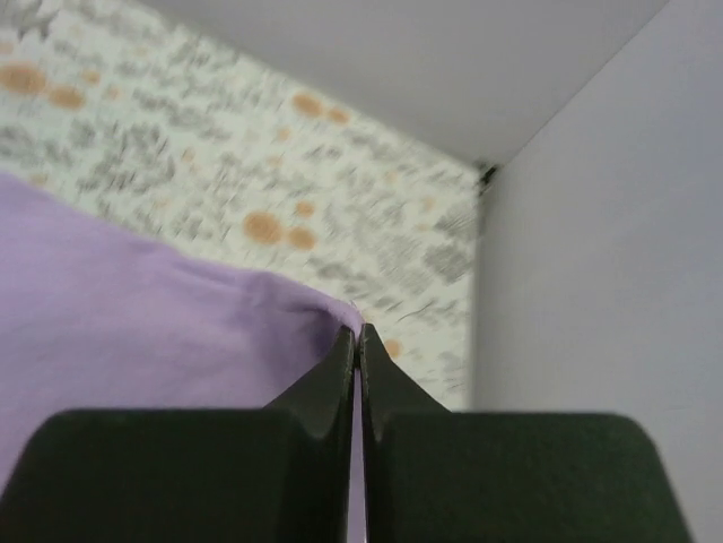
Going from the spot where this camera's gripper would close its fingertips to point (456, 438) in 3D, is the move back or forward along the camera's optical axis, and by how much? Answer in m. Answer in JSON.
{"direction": "back", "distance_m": 0.117}

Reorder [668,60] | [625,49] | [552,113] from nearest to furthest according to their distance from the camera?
[668,60], [625,49], [552,113]

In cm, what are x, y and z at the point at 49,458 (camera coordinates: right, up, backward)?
(-2.3, -1.3, -3.2)

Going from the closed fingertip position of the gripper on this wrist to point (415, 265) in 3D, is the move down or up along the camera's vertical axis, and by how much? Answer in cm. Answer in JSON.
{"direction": "up", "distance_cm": 3.2}

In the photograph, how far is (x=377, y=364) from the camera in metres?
0.105

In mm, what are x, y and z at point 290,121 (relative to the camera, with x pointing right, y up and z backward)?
(-85, 184, -528)

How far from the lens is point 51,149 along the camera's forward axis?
0.391 meters

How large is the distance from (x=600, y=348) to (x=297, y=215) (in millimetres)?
309

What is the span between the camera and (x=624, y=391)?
32.9 centimetres

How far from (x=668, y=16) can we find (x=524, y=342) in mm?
358

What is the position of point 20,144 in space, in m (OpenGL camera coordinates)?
(-0.297, 0.115, -0.382)

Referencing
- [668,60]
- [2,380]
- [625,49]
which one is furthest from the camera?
[625,49]

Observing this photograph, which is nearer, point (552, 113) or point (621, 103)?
point (621, 103)

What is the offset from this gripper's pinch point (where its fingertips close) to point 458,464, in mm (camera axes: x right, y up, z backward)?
(8, 6, 118)

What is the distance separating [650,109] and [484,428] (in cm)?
49.4

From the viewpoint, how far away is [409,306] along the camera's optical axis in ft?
1.541

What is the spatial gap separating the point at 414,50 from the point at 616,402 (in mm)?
446

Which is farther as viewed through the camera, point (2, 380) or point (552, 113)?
point (552, 113)

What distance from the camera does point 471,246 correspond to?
55.2cm

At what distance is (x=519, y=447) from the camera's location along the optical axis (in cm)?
3.2

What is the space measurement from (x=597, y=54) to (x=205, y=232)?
477 mm

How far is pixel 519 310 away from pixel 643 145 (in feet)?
0.645

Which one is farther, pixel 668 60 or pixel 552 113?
pixel 552 113

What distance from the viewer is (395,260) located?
0.491 meters

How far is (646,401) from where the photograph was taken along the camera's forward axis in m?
0.311

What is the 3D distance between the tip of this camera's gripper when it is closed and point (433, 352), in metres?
0.319

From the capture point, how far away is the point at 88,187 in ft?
1.274
